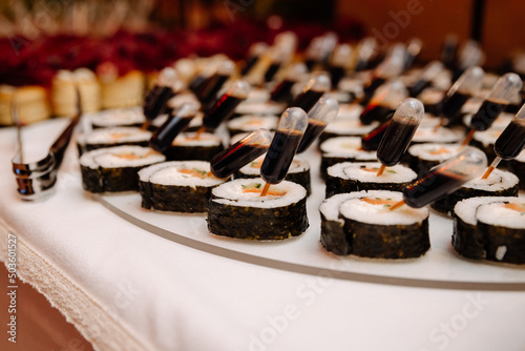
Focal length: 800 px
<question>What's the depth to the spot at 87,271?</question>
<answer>About 0.374 m.</answer>
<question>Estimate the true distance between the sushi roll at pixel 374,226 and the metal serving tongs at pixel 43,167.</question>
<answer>About 0.197 m.</answer>
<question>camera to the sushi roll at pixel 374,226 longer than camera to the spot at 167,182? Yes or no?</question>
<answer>No.</answer>
